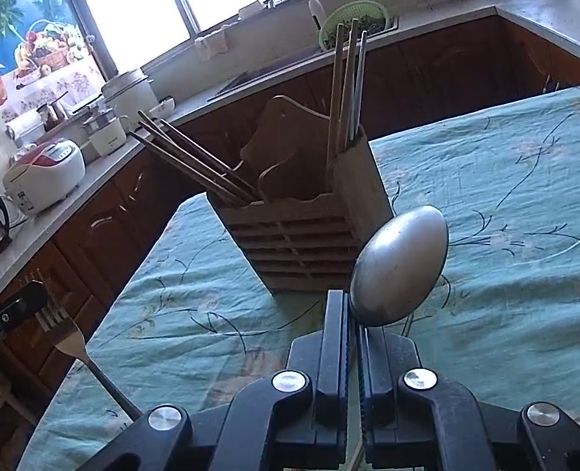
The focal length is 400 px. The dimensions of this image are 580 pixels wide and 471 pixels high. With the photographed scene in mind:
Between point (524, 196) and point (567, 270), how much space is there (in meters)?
0.121

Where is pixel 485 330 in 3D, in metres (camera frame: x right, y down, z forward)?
(0.145, 0.075, 0.271)

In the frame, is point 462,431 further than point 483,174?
No

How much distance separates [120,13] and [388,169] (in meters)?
2.293

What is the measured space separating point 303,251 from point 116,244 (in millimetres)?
1162

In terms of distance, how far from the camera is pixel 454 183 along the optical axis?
0.440 metres

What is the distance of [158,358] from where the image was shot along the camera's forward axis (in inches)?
16.71

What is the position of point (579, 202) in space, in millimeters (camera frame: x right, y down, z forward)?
(277, -26, 312)

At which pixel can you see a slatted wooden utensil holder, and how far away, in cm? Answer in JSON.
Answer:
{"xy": [299, 233], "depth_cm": 34.7}

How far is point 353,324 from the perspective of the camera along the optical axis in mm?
111

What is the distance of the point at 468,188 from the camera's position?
1.380 ft

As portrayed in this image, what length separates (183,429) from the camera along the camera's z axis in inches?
2.71

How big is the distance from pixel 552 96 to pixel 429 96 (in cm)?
83.0

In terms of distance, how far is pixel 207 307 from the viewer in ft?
1.522

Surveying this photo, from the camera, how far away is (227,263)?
528mm

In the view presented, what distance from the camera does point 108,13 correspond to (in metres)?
2.045

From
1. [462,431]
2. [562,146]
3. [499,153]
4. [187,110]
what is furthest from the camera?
[187,110]

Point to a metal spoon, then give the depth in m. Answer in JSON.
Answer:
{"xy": [400, 266], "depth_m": 0.102}

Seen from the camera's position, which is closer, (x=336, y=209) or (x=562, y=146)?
(x=336, y=209)
